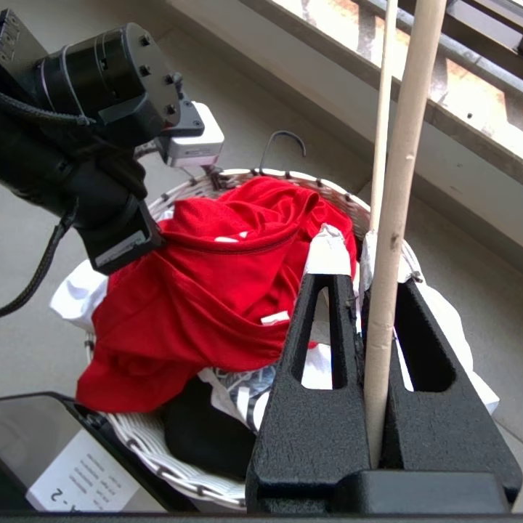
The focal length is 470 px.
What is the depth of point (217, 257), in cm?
42.3
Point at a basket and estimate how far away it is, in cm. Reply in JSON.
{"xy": [139, 427], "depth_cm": 49.2}
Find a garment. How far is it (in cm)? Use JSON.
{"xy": [190, 298], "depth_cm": 41.1}
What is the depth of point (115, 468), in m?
0.530
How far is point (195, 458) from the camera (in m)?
0.474
